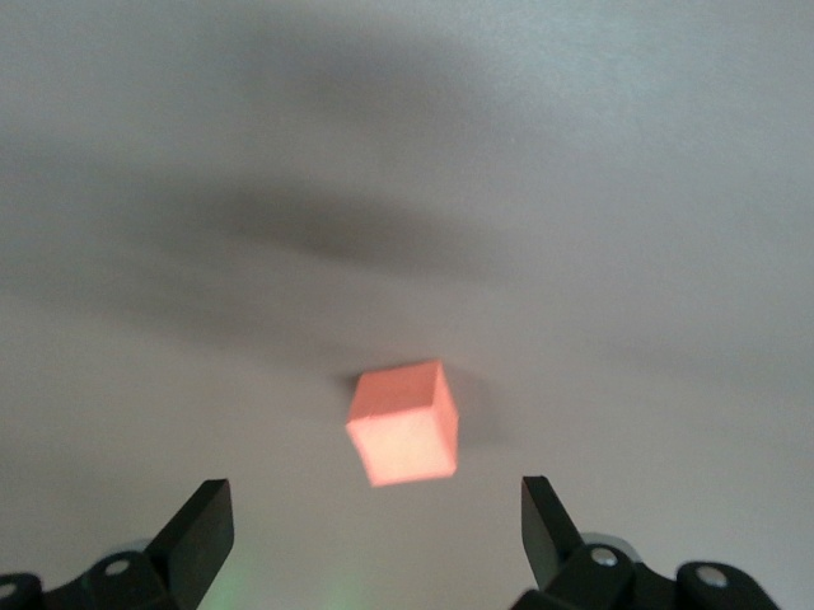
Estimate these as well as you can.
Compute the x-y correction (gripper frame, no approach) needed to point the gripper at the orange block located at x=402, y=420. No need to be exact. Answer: right: 7 millimeters, down: 35 millimeters
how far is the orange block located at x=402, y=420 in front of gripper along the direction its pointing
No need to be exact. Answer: 163 millimeters
